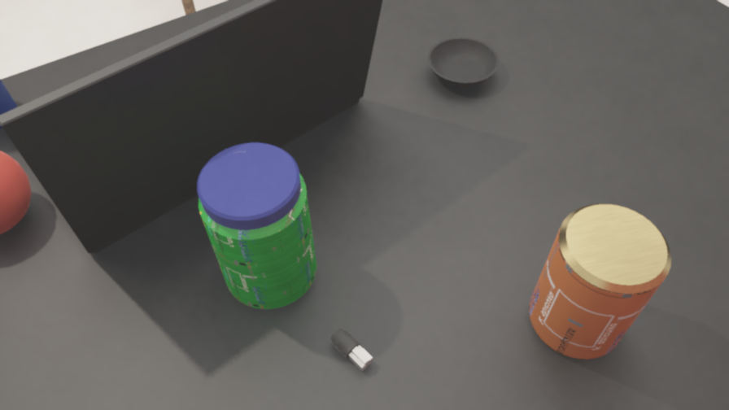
[request] what is distance of the jar seen at (259, 224) to the camera
Report lengths in mm. Answer in JSON.
[reply] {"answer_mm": 412}
[request] Is the can seen at (597, 279) or is the laptop seen at (190, 109) the farther one from the camera? Answer in JSON.
[reply] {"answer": "laptop"}
[request] How much distance separates the camera from the plug seen at (351, 348) (mm)? Answer in JSON.
[reply] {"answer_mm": 467}
[request] What depth does the camera see the spot at pixel (230, 151) at (mm)? Answer in JSON.
[reply] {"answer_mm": 443}
[request] Which is at less depth: the spot at pixel (360, 41) or the spot at pixel (621, 372)? Answer in JSON.
[reply] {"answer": "spot at pixel (621, 372)"}
[request] how far is it the can seen at (597, 279) to the jar seen at (259, 224)
Report lengths in mm. Answer in JSON.
[reply] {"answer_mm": 227}
